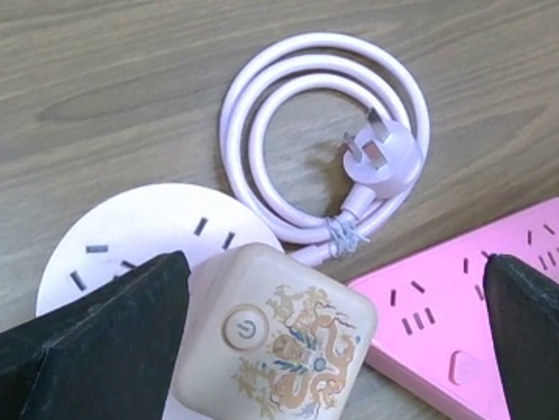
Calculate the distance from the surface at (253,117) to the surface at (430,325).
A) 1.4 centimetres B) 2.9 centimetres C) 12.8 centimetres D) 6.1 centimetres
C

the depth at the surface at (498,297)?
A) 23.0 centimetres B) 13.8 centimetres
B

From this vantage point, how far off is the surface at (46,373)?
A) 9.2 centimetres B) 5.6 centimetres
A

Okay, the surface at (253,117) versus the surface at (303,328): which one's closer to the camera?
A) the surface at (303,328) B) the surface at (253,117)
A

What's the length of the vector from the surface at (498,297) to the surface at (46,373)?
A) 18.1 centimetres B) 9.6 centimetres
B

